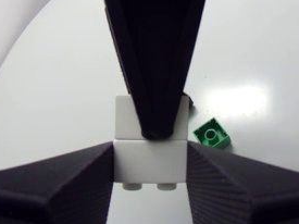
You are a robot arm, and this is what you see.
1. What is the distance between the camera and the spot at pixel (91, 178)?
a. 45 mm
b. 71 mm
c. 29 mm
b.
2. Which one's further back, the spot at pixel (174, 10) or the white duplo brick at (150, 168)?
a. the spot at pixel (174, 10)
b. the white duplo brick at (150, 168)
b.
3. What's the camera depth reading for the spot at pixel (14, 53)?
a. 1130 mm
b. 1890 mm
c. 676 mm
c.
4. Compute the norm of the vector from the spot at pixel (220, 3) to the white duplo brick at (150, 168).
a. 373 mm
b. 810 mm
a.
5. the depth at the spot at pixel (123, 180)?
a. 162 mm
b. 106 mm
b.
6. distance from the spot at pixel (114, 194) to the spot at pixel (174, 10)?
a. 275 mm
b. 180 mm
a.
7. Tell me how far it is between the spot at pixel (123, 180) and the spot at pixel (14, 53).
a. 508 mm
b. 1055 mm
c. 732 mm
c.
